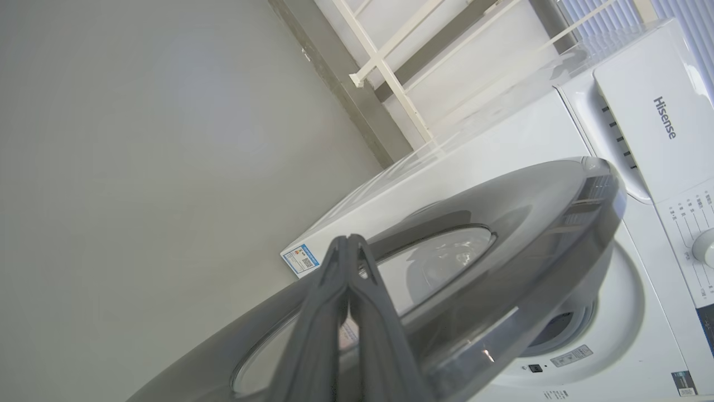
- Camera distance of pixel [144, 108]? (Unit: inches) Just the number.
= 22.9
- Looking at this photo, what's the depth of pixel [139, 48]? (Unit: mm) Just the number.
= 611
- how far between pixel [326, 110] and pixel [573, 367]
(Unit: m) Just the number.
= 1.014
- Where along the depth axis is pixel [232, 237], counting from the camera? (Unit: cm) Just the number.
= 63.6
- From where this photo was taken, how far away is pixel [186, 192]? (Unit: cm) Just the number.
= 59.7
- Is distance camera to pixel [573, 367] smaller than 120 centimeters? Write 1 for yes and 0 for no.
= 1
